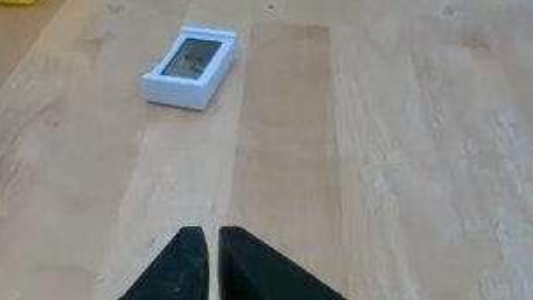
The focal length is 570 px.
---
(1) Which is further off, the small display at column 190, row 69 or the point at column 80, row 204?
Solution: The small display at column 190, row 69 is the farther one.
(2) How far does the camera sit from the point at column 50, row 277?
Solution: Maybe 20.9 cm.
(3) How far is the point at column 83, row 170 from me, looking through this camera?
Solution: That's 25.9 cm.
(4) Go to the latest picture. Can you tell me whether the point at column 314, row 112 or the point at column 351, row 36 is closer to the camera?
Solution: The point at column 314, row 112, it seems.
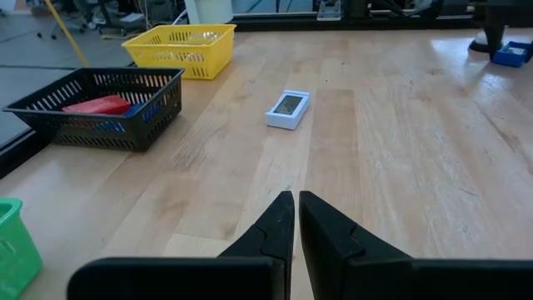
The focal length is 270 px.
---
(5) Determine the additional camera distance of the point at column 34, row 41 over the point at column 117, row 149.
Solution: Roughly 313.7 cm.
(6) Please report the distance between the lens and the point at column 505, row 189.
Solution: It's roughly 21.7 cm from the lens.
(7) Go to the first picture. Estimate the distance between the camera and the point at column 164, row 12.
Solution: Its depth is about 39.2 cm.
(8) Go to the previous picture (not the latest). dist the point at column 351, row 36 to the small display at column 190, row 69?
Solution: About 11.5 cm apart.
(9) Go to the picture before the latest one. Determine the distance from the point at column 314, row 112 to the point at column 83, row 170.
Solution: That's roughly 12.2 cm.
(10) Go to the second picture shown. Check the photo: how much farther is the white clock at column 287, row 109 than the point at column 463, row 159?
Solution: I'd say 6.5 cm.
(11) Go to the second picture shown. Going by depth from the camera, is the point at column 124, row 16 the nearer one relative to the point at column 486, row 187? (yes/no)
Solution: No
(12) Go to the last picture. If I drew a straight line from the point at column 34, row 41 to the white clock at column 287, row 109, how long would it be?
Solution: It comes to 456.1 cm.
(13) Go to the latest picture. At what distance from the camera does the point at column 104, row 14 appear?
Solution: About 329.3 cm from the camera.
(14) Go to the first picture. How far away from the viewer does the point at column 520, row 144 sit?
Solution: I'd say 29.4 cm.
